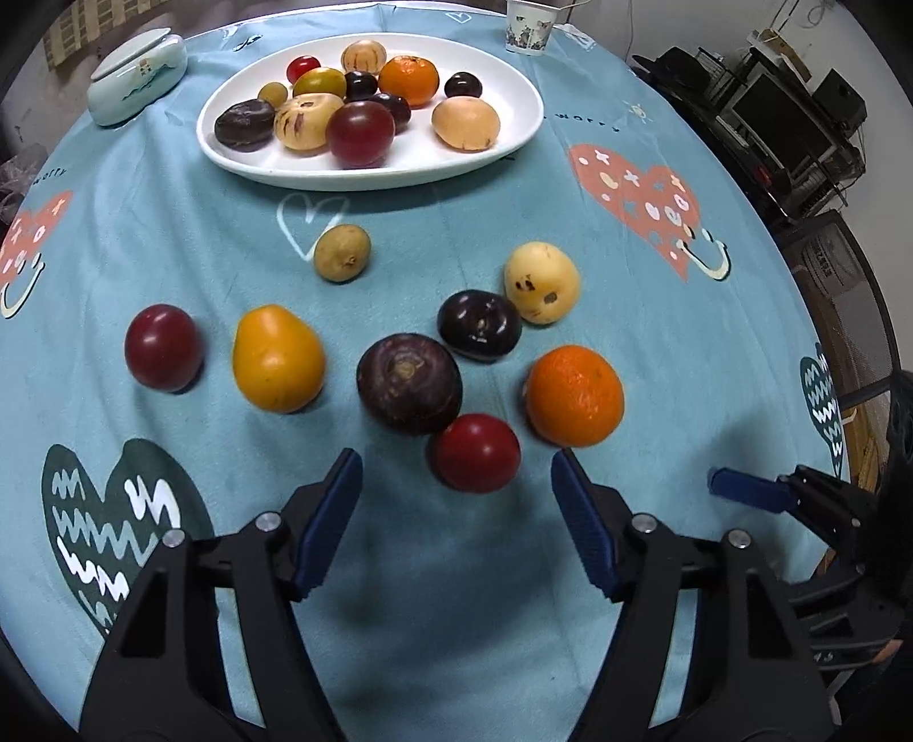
What is the 3D position of the dark plum relative to the camera, given as x, y, z in mm with axes x right, y down, z forward? (9, -15, 138)
